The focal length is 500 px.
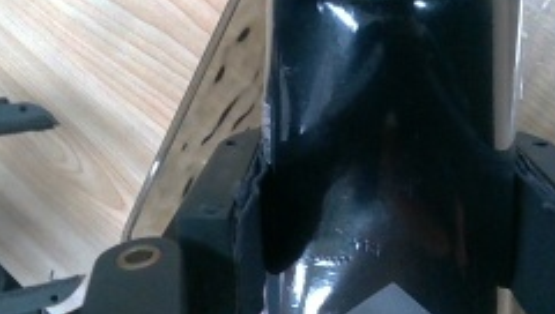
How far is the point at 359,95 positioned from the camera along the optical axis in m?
0.074

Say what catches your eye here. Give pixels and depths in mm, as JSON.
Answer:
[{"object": "dark glossy bottle", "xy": [389, 93], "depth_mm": 73}]

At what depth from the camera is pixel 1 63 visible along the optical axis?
333 millimetres

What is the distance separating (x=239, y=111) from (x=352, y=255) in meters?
0.138

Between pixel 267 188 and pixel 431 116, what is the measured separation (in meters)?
0.030

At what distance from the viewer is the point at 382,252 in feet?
0.254

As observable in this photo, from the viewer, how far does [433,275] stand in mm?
77

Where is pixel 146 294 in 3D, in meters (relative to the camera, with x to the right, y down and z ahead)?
(-0.015, 0.016, 0.063)

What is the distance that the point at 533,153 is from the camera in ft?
0.279

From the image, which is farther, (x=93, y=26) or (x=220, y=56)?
(x=93, y=26)

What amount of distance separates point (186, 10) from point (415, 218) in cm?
21.7

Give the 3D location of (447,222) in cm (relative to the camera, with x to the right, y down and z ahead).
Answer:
(2.6, 1.0, 7.6)

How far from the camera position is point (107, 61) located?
0.293 meters

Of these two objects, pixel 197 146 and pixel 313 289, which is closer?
pixel 313 289

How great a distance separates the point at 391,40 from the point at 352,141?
0.016 meters

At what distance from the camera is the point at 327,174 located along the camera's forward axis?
7.8 cm

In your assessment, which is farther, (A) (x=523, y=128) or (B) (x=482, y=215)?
(A) (x=523, y=128)

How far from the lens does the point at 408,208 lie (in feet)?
0.249
